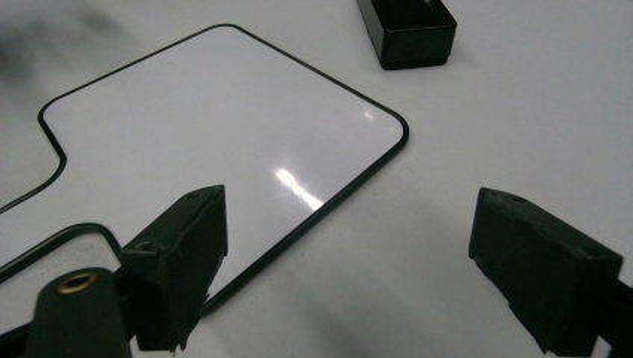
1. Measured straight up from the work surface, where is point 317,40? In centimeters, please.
0.0 cm
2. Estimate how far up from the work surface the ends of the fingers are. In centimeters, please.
4.2 cm
